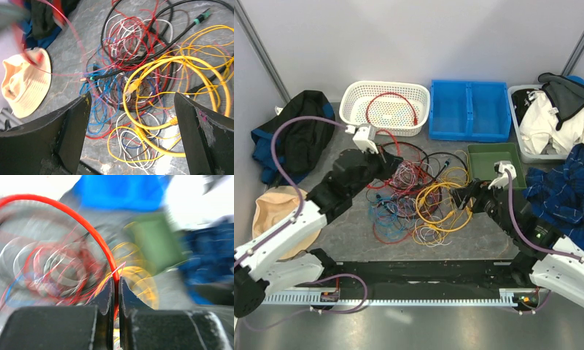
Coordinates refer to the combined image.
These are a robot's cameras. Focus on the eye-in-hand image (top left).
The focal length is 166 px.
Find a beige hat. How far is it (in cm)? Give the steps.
Location: (21, 84)
Opposite edges: (26, 61), (26, 116)
Apparent span = 116 - 61 = 55 px
Physical span ≈ 19.2 cm
Distance from the camera = focal length × physical span / apparent span = 166 × 19.2 / 55 = 57.9 cm
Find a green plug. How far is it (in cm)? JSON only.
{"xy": [202, 15], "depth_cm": 32.8}
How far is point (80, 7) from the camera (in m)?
0.621
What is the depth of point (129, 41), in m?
0.422
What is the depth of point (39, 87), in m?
0.547
